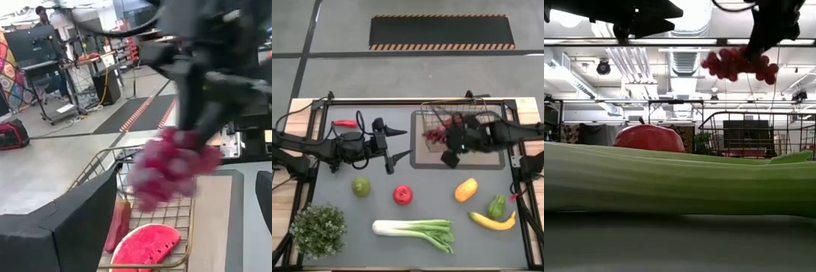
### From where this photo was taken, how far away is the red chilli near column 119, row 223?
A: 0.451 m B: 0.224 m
A: 0.451 m

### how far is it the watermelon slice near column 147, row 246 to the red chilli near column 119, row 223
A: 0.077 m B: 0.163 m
A: 0.077 m

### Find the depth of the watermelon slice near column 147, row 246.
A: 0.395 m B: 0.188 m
A: 0.395 m

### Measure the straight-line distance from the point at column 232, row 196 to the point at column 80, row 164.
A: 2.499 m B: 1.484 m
A: 2.499 m

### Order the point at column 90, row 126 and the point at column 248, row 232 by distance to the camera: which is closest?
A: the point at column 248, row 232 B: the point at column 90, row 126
A: the point at column 248, row 232

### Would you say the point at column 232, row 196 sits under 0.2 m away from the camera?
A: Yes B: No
B: No

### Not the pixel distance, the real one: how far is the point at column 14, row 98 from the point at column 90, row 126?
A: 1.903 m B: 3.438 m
A: 1.903 m

